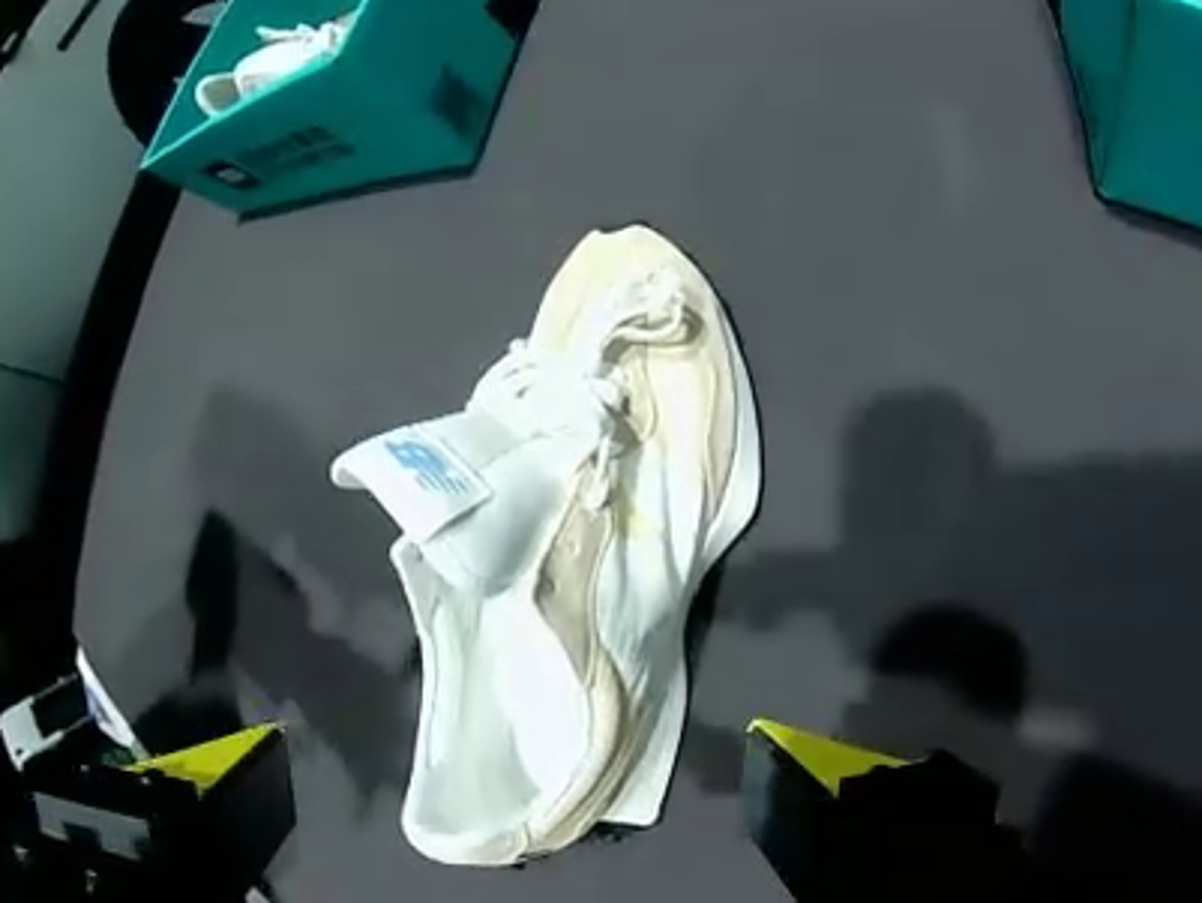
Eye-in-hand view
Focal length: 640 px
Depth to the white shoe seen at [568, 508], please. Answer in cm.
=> Approximately 21.4 cm.
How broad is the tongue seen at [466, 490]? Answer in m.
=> Approximately 0.055 m.
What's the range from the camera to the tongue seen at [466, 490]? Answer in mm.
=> Approximately 189 mm.
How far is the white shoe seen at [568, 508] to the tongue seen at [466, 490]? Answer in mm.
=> Approximately 41 mm.
